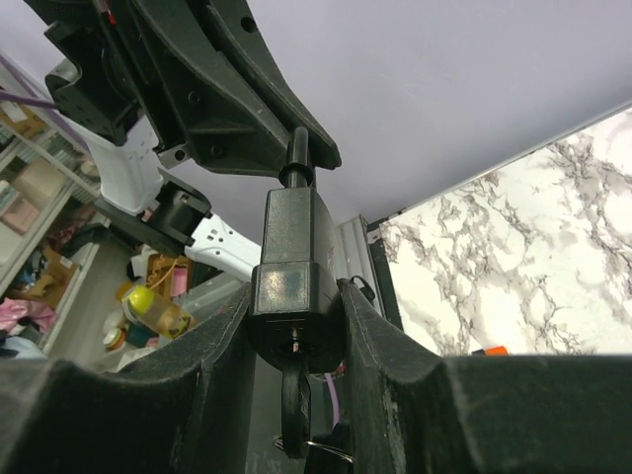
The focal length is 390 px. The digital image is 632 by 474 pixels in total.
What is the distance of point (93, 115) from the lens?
29.9cm

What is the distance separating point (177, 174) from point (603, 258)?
0.70 metres

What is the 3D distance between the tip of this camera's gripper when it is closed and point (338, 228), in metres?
0.71

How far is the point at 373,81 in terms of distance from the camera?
639 millimetres

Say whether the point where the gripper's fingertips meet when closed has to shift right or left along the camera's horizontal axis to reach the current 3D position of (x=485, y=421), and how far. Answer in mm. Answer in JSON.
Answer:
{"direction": "right", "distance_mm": 20}

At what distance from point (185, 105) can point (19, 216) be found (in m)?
2.35

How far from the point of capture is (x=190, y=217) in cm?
52.3

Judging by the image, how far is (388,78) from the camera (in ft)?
2.09

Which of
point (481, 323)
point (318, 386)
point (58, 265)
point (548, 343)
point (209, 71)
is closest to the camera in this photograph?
point (209, 71)

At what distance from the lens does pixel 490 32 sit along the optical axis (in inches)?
23.45

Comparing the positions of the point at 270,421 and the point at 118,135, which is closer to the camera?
the point at 118,135

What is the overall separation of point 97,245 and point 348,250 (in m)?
2.10

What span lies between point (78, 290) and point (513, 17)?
232.0cm

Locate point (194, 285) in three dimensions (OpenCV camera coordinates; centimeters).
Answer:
(-67.7, 25.4, 210.2)

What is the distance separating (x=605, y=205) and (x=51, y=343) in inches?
85.58

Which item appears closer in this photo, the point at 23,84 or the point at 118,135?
the point at 118,135

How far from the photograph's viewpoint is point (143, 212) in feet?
1.64

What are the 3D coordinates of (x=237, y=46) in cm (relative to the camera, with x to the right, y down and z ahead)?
(-3.8, -9.0, 18.0)

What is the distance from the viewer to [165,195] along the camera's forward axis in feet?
1.69

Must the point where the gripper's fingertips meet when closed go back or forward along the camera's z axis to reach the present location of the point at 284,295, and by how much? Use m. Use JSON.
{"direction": "back", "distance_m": 0.043}

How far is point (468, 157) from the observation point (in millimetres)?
749

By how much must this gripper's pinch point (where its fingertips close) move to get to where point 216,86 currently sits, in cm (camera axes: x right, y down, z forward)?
(-4.0, -8.9, 2.6)

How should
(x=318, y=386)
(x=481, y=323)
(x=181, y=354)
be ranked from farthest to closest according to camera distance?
(x=318, y=386), (x=481, y=323), (x=181, y=354)

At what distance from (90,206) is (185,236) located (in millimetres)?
2502

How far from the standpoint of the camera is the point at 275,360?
116mm

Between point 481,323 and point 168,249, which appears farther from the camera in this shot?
point 481,323

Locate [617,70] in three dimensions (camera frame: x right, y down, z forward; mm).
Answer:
(505, -285, 648)
